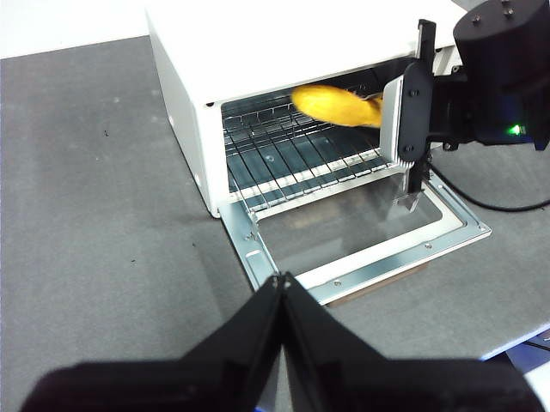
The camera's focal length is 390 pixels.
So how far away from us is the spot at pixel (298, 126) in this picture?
55.7 centimetres.
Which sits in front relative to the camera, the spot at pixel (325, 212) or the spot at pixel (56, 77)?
The spot at pixel (325, 212).
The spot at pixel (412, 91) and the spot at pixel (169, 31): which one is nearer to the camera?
The spot at pixel (412, 91).
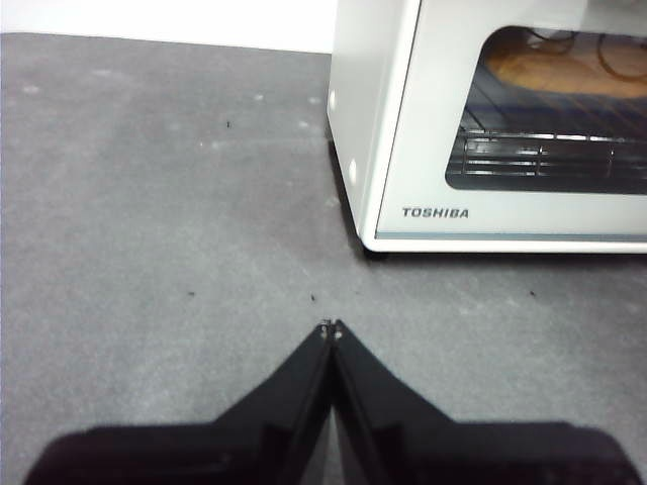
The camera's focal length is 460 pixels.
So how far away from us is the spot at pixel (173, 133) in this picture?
43.5 centimetres.
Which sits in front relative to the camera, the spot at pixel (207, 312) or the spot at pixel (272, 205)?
The spot at pixel (207, 312).
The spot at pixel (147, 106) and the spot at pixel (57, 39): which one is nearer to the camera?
The spot at pixel (147, 106).
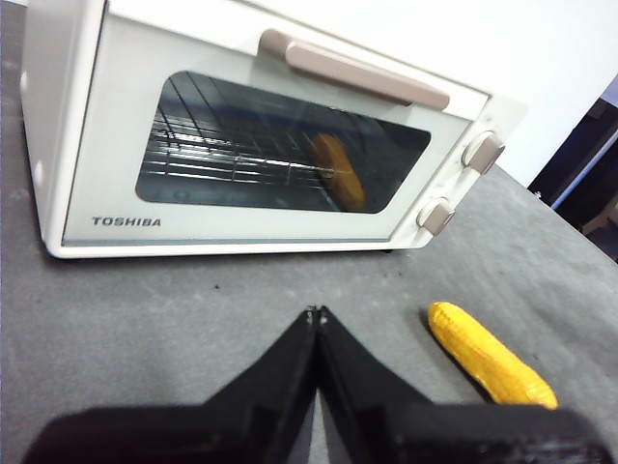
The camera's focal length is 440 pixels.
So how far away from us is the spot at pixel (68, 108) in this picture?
21.9 centimetres.
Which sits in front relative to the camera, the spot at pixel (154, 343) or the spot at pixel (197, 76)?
The spot at pixel (197, 76).
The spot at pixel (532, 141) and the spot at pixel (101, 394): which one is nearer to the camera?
The spot at pixel (101, 394).
